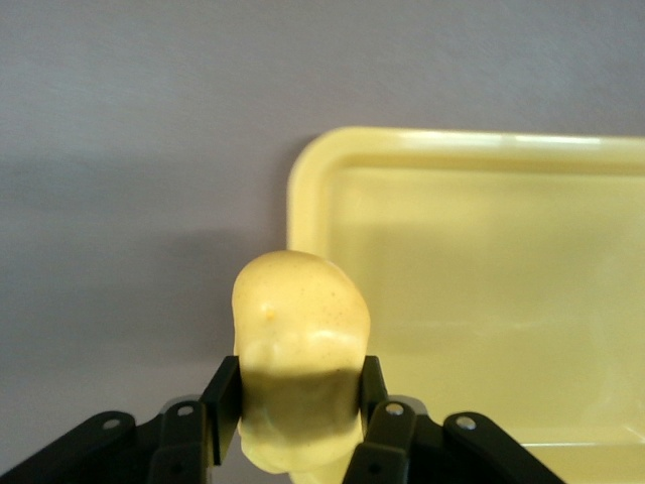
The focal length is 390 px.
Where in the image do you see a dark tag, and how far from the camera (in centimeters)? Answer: Not in frame.
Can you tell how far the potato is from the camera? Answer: About 12.8 cm.
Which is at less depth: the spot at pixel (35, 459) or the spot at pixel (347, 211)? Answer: The spot at pixel (35, 459).
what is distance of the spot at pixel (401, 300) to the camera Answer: About 26.0 cm.
